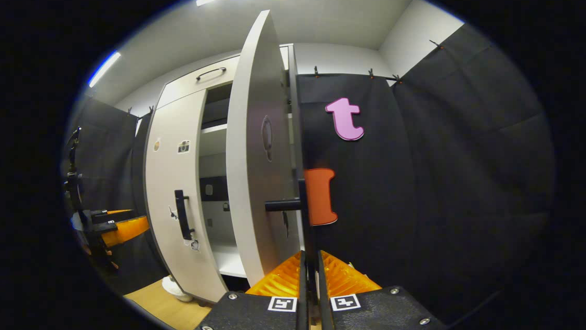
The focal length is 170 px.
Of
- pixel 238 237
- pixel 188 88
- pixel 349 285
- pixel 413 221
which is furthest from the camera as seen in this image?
pixel 413 221

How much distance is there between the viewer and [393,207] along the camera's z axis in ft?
2.441

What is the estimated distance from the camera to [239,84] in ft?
0.399

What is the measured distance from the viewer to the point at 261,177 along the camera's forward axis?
0.136 meters

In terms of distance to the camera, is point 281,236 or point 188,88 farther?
point 188,88

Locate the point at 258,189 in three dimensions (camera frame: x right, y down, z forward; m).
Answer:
(-0.027, 0.021, 0.124)

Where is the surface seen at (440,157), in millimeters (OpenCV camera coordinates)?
(753, -61, 602)

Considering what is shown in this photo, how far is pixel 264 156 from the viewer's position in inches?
5.89

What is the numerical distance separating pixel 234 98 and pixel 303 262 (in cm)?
15.8

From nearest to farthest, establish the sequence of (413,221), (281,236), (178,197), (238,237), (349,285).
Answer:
(349,285) < (238,237) < (281,236) < (178,197) < (413,221)

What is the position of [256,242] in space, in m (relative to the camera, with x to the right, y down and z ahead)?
(-0.026, 0.060, 0.101)

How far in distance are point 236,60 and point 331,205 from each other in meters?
0.864

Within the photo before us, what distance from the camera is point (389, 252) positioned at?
67.2 centimetres

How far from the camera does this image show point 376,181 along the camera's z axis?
0.803 metres

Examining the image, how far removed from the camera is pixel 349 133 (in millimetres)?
888

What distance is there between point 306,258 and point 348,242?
0.780 metres

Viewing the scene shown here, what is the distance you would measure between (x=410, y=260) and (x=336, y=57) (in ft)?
8.199

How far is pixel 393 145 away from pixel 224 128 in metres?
0.861

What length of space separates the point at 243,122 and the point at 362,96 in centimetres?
106.9

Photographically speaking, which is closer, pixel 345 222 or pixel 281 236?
pixel 281 236

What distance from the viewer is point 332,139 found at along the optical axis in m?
0.896

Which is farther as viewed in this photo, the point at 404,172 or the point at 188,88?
the point at 404,172

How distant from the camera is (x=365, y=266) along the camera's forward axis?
0.677m
